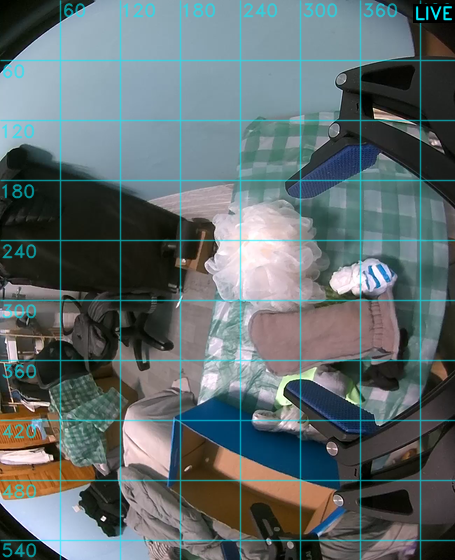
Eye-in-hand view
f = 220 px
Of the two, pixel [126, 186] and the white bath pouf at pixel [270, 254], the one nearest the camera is the white bath pouf at pixel [270, 254].
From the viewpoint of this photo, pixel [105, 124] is 38 cm away.
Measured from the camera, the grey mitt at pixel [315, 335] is 24 cm away.
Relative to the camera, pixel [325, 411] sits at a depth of 7 cm.
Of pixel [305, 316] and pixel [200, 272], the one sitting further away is pixel [200, 272].
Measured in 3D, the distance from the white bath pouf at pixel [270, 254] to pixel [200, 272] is 111 cm.
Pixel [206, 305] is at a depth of 127 cm.
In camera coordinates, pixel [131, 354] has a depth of 165 cm.
